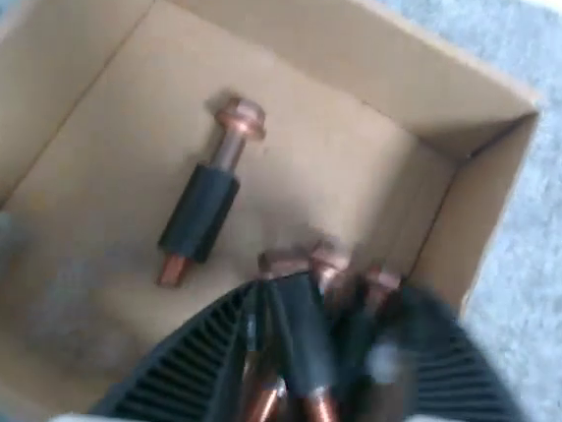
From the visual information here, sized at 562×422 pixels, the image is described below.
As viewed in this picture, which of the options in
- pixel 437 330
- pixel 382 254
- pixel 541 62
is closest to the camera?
pixel 437 330

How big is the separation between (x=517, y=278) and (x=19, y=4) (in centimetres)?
19.8

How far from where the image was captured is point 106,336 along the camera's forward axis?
0.16 meters

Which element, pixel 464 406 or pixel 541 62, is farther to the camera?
pixel 541 62

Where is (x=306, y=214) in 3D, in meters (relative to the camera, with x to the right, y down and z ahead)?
(0.010, 0.002, 0.175)

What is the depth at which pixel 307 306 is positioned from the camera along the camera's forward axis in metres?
0.12

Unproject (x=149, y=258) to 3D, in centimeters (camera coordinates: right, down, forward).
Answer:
(-4.8, 1.7, 16.7)

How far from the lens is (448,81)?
0.476 feet

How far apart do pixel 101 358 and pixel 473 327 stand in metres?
0.14

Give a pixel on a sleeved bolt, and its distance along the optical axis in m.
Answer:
(299, 339), 0.111 m

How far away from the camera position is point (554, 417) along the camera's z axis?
16.7cm

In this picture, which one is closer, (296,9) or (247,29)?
(296,9)

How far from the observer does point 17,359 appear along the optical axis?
5.31 inches

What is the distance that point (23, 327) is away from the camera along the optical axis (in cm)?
15.8

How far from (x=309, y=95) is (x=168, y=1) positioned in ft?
0.23

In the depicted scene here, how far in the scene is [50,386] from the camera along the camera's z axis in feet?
0.42

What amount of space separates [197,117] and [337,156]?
0.192 feet

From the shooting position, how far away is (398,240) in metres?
0.18
